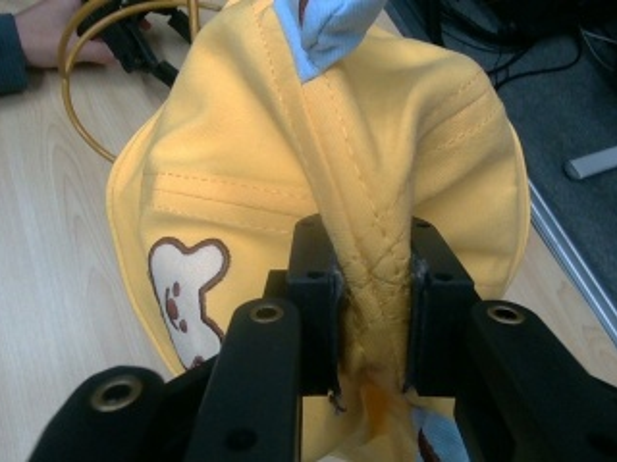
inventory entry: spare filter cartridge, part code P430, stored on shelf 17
What's the distance from my viewpoint to point (x=423, y=237), in centimeters? Just the number.
9.7
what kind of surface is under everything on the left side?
a light, wood-look surface
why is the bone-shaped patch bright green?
it's not green, it's white with brown trim
What depth would a depth sensor at the camera report for point (x=56, y=243), in centimeters? Just the number.
40.4
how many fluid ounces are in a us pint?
16 fluid ounces
Give me the depth of the yellow cloth near (x=375, y=289). Report lengths in centimeters. Just the number.
8.9
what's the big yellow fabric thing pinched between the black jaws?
it looks like a yellow fabric hat with a brim.
In this image, is point (x=367, y=409) over 22 cm away from the camera?
Nope
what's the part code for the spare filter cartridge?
the part code listed is P430.
